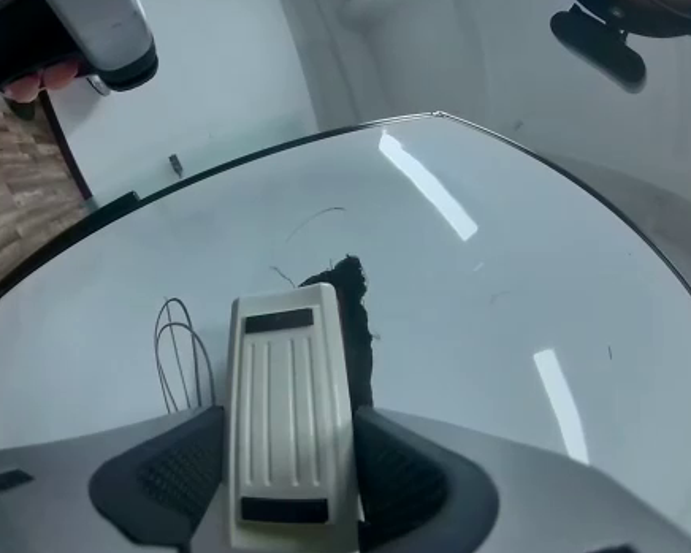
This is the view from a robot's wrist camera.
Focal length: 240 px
What distance is the eraser from the camera at? It may not be in the frame, in which case answer "not visible".
7.7 cm.
Is it the surface at (254, 183) or the surface at (303, 428) that's closer to the camera?
The surface at (303, 428).
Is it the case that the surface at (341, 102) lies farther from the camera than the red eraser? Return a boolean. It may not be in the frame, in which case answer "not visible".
not visible
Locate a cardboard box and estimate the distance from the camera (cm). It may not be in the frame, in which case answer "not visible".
not visible
Measure the straight-line distance from the surface at (203, 349) to the surface at (317, 369).
8.1 cm.
